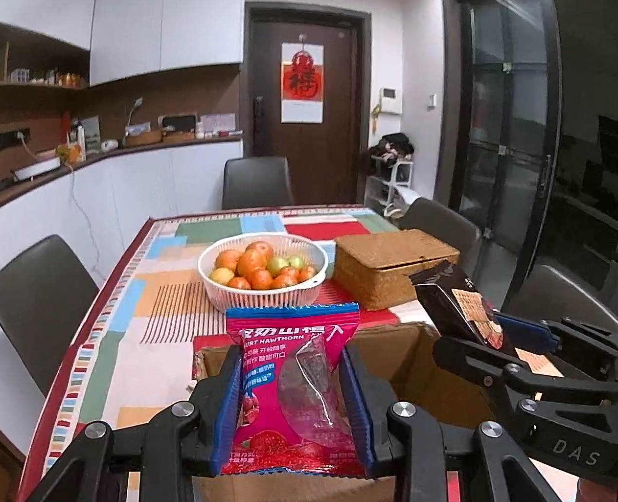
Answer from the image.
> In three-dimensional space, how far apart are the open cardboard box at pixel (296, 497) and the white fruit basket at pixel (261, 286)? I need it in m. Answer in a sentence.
The distance is about 0.398 m.
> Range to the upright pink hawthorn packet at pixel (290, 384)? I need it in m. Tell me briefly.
0.101 m or so.
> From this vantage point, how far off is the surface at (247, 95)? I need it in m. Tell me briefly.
Depth: 1.916 m.
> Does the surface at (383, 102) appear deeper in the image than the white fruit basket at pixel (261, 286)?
yes
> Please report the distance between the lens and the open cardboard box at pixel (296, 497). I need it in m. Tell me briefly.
About 0.133 m.
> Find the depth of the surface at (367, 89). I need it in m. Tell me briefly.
Roughly 2.094 m from the viewpoint.
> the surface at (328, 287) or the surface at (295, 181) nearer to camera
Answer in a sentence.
The nearer one is the surface at (328, 287).
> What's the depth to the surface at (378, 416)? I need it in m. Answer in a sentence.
That's 0.073 m.
